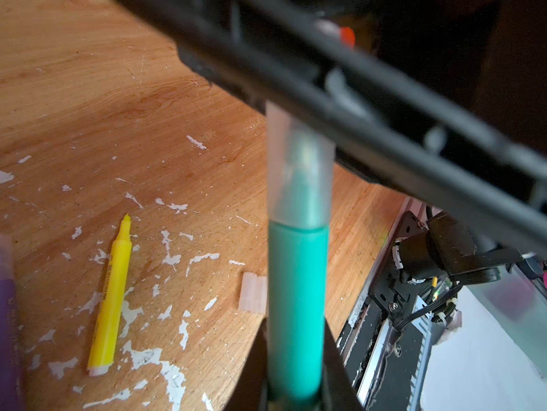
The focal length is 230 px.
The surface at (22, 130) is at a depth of 24 cm.
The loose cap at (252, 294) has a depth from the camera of 26 cm.
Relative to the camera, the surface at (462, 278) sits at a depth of 27 cm.
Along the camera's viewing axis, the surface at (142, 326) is 22 cm out.
